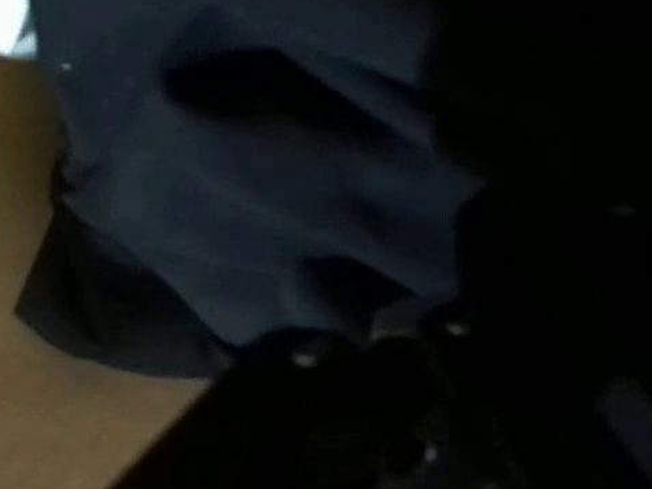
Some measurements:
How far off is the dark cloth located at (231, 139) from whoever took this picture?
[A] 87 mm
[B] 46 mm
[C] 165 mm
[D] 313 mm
C
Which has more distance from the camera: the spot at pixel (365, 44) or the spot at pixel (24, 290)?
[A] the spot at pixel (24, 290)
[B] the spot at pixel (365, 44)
A
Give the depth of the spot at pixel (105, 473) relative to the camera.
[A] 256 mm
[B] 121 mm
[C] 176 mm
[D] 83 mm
A
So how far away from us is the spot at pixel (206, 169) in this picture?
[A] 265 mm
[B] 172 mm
B
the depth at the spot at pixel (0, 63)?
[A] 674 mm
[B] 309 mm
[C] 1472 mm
B
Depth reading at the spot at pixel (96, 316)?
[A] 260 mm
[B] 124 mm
A
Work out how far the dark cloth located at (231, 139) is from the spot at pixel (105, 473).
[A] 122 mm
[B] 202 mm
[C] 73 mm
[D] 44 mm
A
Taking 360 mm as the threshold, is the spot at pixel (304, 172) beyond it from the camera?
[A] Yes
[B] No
B
